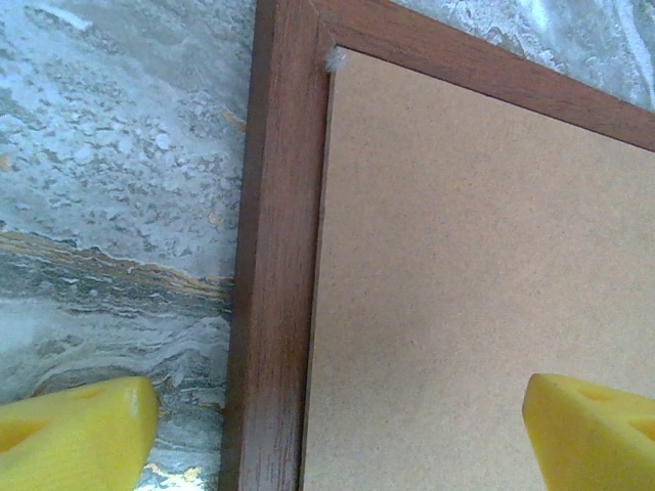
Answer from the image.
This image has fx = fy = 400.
Which is farther from the spot the photo was taken from, the point at x=80, y=171 or the point at x=411, y=338? -> the point at x=411, y=338
What distance separates the point at x=72, y=426 from the camera? (in inches) No need to be exact. -> 3 inches
What's the range from the camera to the point at x=519, y=157? (in inches) No need to be exact. -> 6 inches
